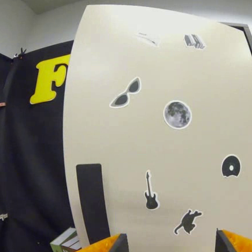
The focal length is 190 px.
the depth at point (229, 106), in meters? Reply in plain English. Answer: Looking through the camera, point (229, 106) is about 0.284m away.
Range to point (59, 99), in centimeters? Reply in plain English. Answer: Along the camera's viewing axis, point (59, 99) is 94.6cm out.
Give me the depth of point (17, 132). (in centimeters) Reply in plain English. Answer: The range from the camera to point (17, 132) is 91.8cm.
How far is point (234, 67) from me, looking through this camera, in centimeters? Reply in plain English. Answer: Point (234, 67) sits 29.7cm from the camera.
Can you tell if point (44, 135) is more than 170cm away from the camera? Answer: nope
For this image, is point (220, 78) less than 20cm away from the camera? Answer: nope
